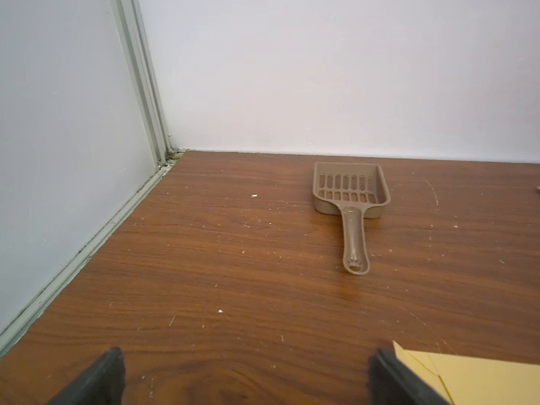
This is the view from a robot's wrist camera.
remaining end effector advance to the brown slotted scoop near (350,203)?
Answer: ~20.2 centimeters
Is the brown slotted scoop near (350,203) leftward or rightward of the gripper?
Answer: right
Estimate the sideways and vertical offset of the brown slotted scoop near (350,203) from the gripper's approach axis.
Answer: 12.8 centimeters right, 4.9 centimeters down
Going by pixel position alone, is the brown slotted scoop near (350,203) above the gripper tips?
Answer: yes
